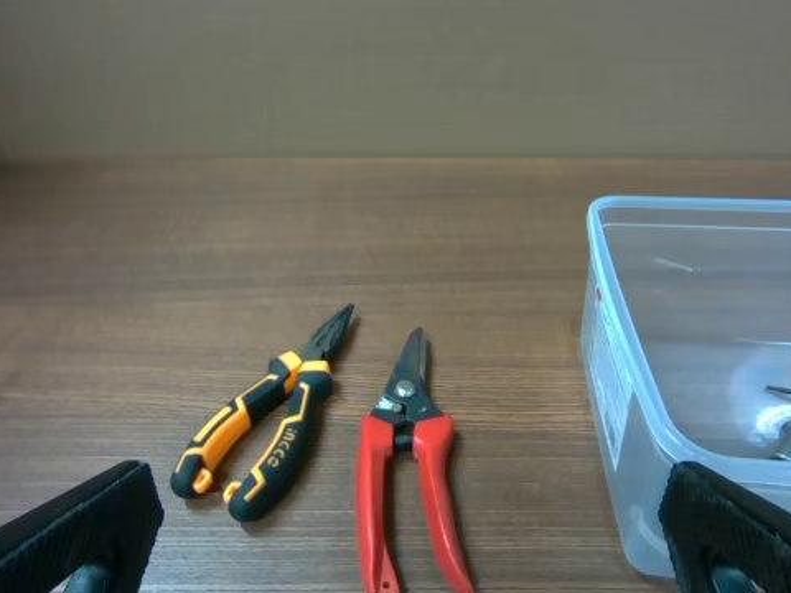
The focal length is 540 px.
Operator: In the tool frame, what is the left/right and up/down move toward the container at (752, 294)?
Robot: 20.5 centimetres right, 6.8 centimetres down
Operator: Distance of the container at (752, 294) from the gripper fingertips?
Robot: ~31.0 centimetres
